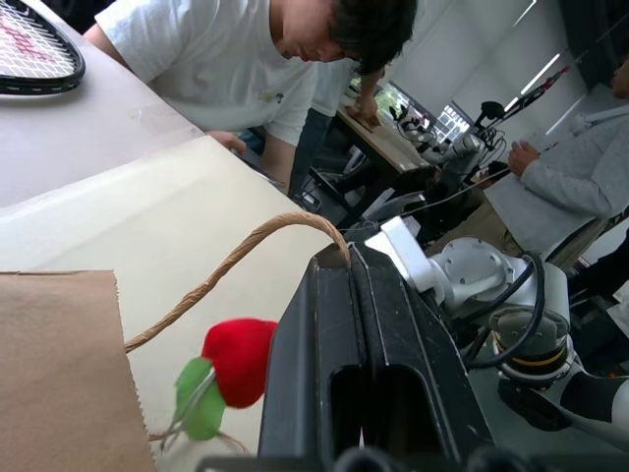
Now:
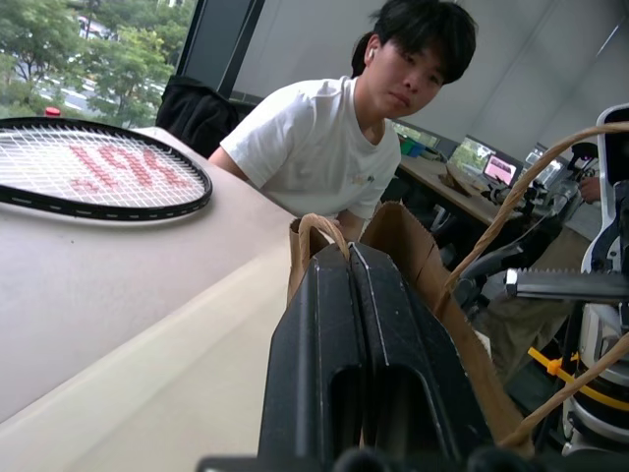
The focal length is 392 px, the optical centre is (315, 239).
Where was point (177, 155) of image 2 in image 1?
[38, 21]
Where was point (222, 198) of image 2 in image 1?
[97, 84]
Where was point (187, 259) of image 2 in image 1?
[34, 147]
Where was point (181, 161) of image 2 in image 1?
[43, 29]
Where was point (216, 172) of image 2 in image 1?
[94, 54]
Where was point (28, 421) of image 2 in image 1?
out of view
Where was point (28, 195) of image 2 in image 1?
out of view
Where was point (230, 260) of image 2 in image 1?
[99, 158]
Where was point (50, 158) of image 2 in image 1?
out of view
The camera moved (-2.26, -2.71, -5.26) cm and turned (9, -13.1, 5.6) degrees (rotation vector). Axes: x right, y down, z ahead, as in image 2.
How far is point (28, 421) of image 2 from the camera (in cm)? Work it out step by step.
Match in image 1: out of view, so can't triangulate
Depth ≈ 25.0 cm
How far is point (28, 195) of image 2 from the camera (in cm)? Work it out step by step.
Match in image 1: out of view, so can't triangulate
Depth ≈ 39.6 cm
